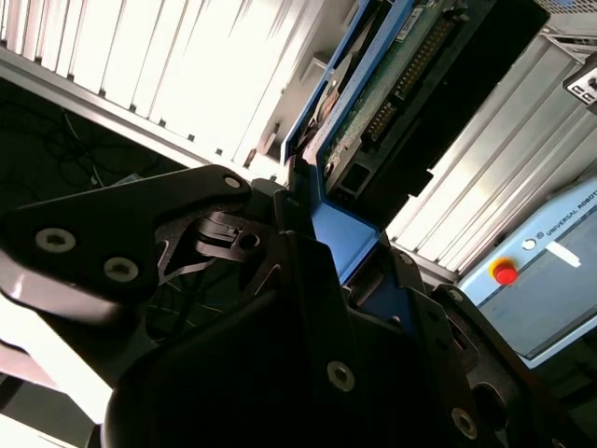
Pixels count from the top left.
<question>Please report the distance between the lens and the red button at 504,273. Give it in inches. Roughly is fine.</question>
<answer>about 20 inches</answer>
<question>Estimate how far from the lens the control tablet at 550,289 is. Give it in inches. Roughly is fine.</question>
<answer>about 21 inches</answer>
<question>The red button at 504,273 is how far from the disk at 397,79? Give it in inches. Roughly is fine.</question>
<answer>about 19 inches</answer>
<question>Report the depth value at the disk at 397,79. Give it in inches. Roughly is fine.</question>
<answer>about 5 inches</answer>
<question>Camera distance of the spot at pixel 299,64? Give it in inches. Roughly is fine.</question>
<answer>about 17 inches</answer>
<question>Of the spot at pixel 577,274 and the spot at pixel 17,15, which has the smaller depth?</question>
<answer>the spot at pixel 17,15</answer>
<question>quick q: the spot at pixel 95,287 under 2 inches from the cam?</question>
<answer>nope</answer>
